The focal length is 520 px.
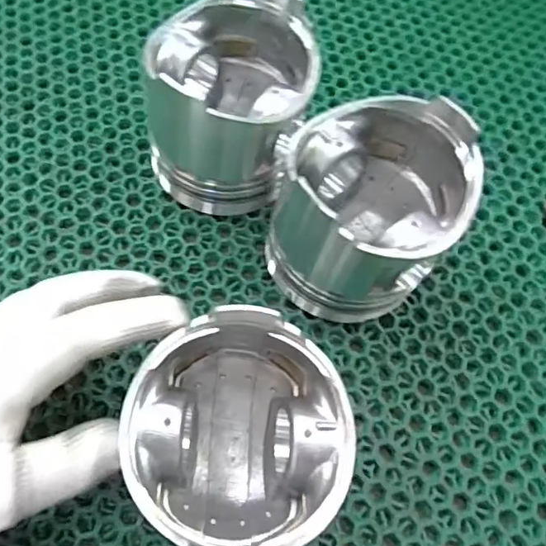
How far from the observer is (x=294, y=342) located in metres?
0.21

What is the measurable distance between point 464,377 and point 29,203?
0.897 feet

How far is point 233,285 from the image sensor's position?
305 millimetres

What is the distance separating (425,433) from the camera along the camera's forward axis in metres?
0.28

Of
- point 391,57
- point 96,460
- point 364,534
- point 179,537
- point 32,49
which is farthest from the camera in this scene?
point 391,57

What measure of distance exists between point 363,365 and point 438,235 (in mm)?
84

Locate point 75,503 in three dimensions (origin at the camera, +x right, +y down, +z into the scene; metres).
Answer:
(-0.097, 0.114, 0.241)

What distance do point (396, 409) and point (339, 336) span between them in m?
0.05

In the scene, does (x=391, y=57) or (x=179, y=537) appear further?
(x=391, y=57)

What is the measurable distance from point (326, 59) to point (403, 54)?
2.26 inches

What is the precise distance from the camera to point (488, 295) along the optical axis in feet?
1.06

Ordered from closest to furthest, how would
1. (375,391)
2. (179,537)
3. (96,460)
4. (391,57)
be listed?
1. (179,537)
2. (96,460)
3. (375,391)
4. (391,57)

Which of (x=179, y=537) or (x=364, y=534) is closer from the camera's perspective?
(x=179, y=537)

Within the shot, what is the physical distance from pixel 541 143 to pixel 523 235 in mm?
79

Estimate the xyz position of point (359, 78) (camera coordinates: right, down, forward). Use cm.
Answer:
(6.0, -13.6, 39.3)

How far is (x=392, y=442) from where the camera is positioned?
27.6 cm

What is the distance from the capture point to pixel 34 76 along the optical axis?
1.167 ft

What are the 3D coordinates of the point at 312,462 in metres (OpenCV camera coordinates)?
(0.015, 0.074, 0.200)

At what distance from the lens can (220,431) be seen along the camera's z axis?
0.25 metres

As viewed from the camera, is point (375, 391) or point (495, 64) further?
point (495, 64)

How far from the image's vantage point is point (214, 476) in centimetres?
24.0

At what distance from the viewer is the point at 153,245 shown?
0.31 meters

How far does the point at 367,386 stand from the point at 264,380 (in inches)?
2.67
